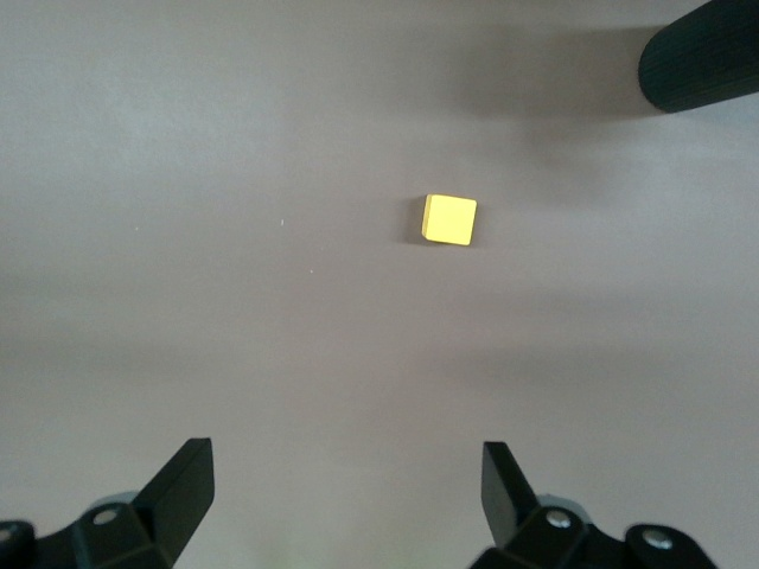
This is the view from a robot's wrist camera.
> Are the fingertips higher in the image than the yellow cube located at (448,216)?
No.
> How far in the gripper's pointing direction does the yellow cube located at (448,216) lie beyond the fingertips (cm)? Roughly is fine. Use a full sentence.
Counting only the direction the gripper points, the yellow cube located at (448,216) is ahead of the jaw tips by 35 centimetres.
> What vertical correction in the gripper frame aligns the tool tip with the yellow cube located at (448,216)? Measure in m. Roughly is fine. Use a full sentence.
The up/down move of the end effector in its own frame that lines it up with the yellow cube located at (448,216) is 0.10 metres up.
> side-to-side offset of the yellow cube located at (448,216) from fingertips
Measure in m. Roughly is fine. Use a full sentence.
Compared with the fingertips, the yellow cube located at (448,216) sits off to the side by 0.09 metres right.
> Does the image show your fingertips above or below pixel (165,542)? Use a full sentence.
The fingertips appear above pixel (165,542) in the image.
